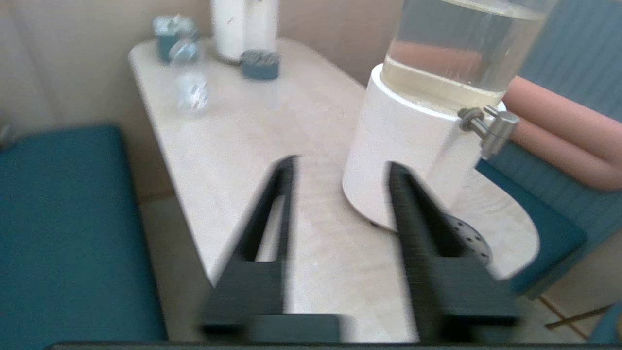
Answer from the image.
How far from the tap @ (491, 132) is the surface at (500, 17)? The real-world distance between the surface at (500, 17) and the tap @ (491, 132) is approximately 13.1 centimetres.
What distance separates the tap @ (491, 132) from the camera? The distance from the camera to the tap @ (491, 132) is 39.4 centimetres.
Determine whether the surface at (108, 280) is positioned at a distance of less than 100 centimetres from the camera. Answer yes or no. Yes.
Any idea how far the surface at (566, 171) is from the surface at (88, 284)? The direct distance between the surface at (566, 171) and the surface at (88, 284) works out to 151.2 centimetres.
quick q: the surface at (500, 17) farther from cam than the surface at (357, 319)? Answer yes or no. No.
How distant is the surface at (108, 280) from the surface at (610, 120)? Measured point to point, the surface at (610, 120) and the surface at (108, 280) are 154.1 centimetres apart.
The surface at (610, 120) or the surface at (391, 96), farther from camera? Between the surface at (391, 96) and the surface at (610, 120), the one that lies farther from the camera is the surface at (610, 120).
